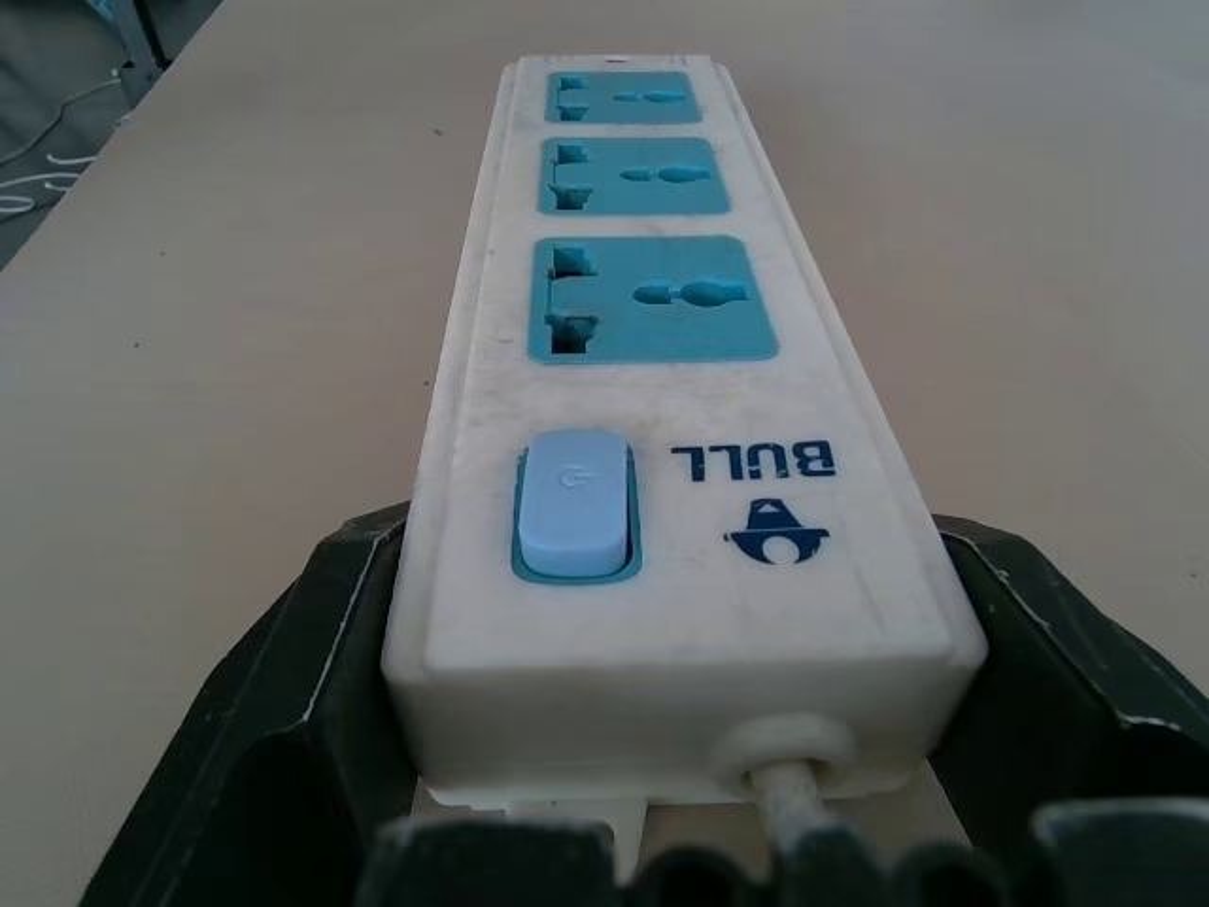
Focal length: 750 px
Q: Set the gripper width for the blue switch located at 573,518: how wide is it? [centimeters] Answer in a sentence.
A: The width of the blue switch located at 573,518 is 1.0 centimeters.
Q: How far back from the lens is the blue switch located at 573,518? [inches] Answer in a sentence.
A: The blue switch located at 573,518 has a depth from the camera of 2.8 inches.
